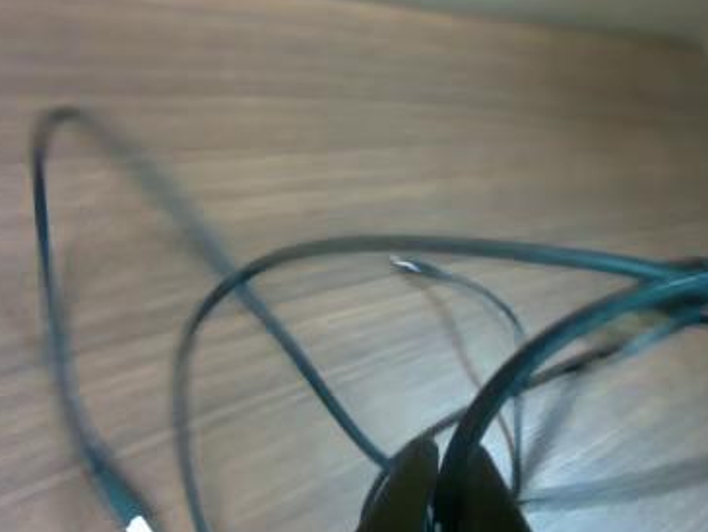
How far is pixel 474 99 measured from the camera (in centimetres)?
51.0

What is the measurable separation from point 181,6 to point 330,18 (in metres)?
0.111

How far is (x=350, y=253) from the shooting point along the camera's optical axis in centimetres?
38.2

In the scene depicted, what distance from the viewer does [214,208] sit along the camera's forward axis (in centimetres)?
35.4

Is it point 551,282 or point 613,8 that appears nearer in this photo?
point 551,282

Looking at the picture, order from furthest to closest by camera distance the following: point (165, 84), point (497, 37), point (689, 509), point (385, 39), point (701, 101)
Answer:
point (701, 101) → point (497, 37) → point (385, 39) → point (689, 509) → point (165, 84)

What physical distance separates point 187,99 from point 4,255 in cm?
13.4

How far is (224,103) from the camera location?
1.277 ft

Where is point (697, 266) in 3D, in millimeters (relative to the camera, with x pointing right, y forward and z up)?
(330, 563, -2)

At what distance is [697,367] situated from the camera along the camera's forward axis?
49.1 cm

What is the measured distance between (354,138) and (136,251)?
16.5 centimetres

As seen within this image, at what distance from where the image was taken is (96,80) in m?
0.357

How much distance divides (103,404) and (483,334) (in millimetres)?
220

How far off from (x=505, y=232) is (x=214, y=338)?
232mm

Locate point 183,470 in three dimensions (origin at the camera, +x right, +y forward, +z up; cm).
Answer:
(-7.2, 28.9, -8.9)

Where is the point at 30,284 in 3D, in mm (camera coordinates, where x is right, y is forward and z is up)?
(-138, 296, -8)

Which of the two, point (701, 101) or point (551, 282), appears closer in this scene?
point (551, 282)

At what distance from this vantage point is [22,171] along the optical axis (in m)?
0.318

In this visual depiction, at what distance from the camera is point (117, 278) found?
0.314m

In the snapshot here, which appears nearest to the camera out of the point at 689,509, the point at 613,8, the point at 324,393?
the point at 324,393

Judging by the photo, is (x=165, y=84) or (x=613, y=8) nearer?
(x=165, y=84)

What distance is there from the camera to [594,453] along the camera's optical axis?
1.305 ft

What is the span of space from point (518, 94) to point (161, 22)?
0.992 ft
